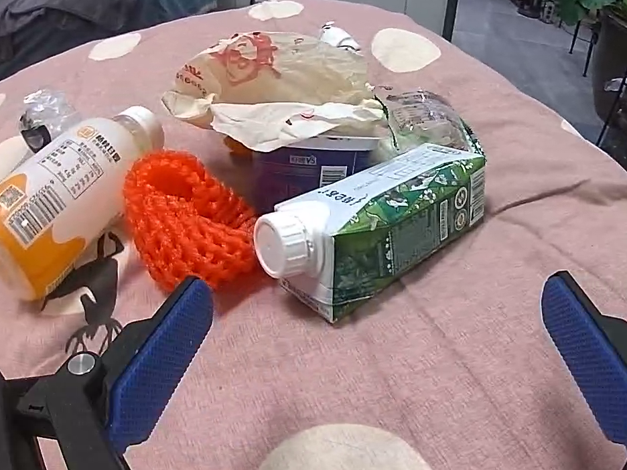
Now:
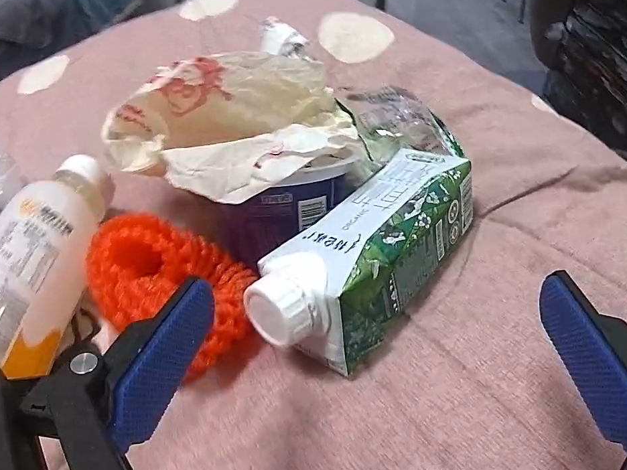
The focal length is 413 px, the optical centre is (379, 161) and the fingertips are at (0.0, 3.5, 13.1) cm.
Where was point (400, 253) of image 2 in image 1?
[400, 217]
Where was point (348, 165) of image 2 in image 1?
[371, 143]
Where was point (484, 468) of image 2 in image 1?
[441, 433]
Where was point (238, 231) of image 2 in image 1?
[264, 182]
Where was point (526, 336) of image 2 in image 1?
[510, 318]
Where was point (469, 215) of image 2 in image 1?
[479, 209]
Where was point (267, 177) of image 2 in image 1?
[295, 133]
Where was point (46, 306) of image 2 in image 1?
[80, 214]
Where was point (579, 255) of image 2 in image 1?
[576, 256]
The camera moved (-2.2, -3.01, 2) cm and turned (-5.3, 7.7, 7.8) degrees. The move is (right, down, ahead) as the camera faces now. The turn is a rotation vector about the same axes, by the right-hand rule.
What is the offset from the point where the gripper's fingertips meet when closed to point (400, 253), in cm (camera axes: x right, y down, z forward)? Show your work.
In image 1: (400, 217)
Lens distortion: small
Corrected for the turn = (400, 217) rotated by (5.3, -7.7, -7.8) degrees = (349, 179)
Parallax in y = 179 − 253 = -74 px
Pixels from centre = 179 − 161 = 18 px
Depth = (focal length × move down − pixels from centre × move ahead) / parallax = (413 × (-3.01) − 18 × 2) / (-74) = (-1243.13 − 36) / (-74) = -1279.13 / (-74) = 17.3 cm
Right of the camera = (x − centre x) × depth / focal length = (400 − 379) × 17.3 / 413 = 0.9 cm
Down from the camera = (y − centre y) × depth / focal length = (253 − 161) × 17.3 / 413 = 3.9 cm
From the fingertips = (right, down, depth) − fingertips = (0.9, 3.9, 17.3) − (0.0, 3.5, 13.1) = (0.9, 0.4, 4.2) cm
Would closing now pinch that exact spot? no
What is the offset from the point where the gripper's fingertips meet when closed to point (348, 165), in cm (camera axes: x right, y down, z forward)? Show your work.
In image 1: (371, 143)
Lens distortion: small
Corrected for the turn = (371, 143) rotated by (5.3, -7.7, -7.8) degrees = (310, 109)
Parallax in y = 109 − 165 = -56 px
Pixels from centre = 109 − 161 = -52 px
Depth = (focal length × move down − pixels from centre × move ahead) / parallax = (413 × (-3.01) − (-52) × 2) / (-56) = (-1243.13 − (-104)) / (-56) = -1139.13 / (-56) = 20.3 cm
Right of the camera = (x − centre x) × depth / focal length = (348 − 379) × 20.3 / 413 = -1.5 cm
Down from the camera = (y − centre y) × depth / focal length = (165 − 161) × 20.3 / 413 = 0.2 cm
From the fingertips = (right, down, depth) − fingertips = (-1.5, 0.2, 20.3) − (0.0, 3.5, 13.1) = (-1.5, -3.3, 7.2) cm
Would closing now pinch that exact spot? no
